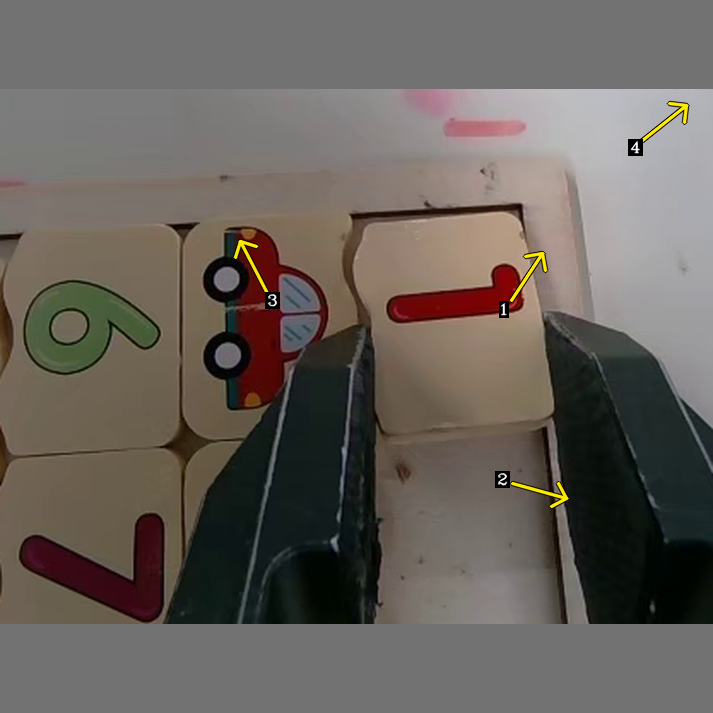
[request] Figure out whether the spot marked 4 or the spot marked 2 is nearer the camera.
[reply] the spot marked 2
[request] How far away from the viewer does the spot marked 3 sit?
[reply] 11.0 cm
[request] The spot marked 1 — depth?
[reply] 11.0 cm
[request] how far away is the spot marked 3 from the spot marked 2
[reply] 6.4 cm
